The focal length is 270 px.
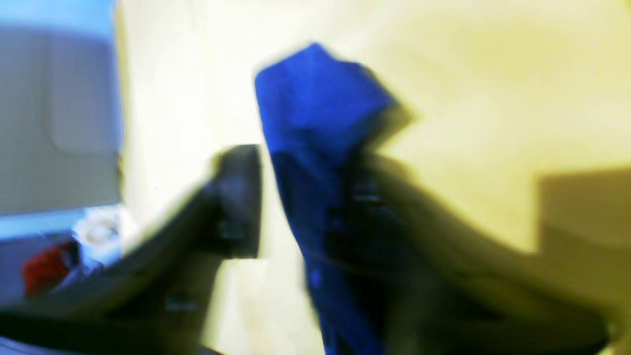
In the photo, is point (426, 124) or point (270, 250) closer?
point (426, 124)

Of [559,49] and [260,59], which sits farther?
[260,59]

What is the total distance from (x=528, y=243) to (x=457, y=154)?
35 millimetres

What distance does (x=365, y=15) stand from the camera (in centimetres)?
12.2

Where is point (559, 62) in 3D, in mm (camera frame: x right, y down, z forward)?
(69, -33, 76)

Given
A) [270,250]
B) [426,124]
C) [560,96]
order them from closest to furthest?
[560,96] → [426,124] → [270,250]

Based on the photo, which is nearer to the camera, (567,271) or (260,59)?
(567,271)

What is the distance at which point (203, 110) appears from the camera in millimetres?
240

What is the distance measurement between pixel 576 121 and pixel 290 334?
0.163m

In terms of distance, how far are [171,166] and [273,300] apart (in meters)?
0.208

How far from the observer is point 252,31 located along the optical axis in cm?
18.5

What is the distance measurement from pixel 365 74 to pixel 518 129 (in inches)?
2.29

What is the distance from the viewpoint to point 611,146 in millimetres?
69

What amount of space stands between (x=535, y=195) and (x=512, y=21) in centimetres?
5.4

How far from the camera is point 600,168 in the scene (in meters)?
0.071

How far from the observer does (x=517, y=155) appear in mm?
84

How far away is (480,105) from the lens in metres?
0.090

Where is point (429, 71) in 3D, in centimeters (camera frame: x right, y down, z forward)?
(4.3, -4.0, 10.3)

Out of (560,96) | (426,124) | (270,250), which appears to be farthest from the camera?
(270,250)

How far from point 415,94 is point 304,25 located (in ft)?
0.265

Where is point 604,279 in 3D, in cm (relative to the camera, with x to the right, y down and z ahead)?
(7.8, 2.7, 7.1)

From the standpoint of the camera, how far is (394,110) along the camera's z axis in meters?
0.106

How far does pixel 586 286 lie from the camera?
0.073 metres
